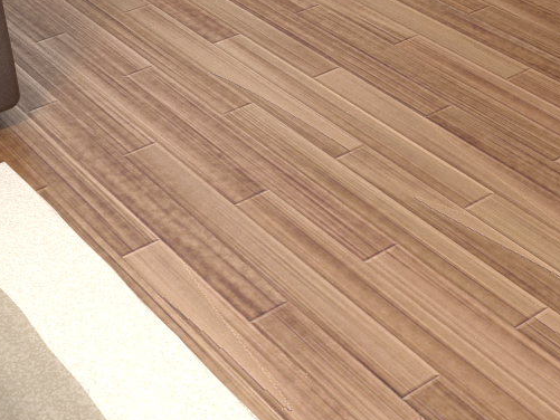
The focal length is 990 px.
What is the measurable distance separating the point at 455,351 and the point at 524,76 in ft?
3.05

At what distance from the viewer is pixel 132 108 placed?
2.24 m

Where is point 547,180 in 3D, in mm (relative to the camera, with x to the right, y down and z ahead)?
(535, -59, 2007)

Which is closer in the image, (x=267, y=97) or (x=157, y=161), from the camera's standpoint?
(x=157, y=161)

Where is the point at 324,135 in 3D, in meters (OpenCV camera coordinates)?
(0.10, -0.16, 2.14)

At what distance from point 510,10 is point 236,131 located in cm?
88

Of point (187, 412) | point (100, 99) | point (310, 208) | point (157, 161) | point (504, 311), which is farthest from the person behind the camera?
point (100, 99)

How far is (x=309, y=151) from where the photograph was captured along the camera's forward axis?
2.10 metres

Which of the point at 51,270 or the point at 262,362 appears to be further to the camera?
the point at 51,270

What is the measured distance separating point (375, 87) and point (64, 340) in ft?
3.30

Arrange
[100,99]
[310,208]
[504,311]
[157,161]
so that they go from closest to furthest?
[504,311] → [310,208] → [157,161] → [100,99]

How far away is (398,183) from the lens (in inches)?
78.9

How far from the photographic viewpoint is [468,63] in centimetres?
239

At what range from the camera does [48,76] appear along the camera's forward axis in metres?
2.36

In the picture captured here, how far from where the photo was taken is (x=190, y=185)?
2.00 m

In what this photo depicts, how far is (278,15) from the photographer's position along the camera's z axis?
2.60m

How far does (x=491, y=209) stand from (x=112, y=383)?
820mm

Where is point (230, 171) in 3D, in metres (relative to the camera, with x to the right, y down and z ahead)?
(-0.10, -0.08, 2.04)

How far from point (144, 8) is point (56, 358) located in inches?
50.7

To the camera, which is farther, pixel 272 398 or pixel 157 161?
pixel 157 161

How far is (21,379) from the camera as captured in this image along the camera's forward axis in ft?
5.15

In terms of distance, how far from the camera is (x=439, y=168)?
204 cm

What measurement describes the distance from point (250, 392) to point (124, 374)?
0.21m
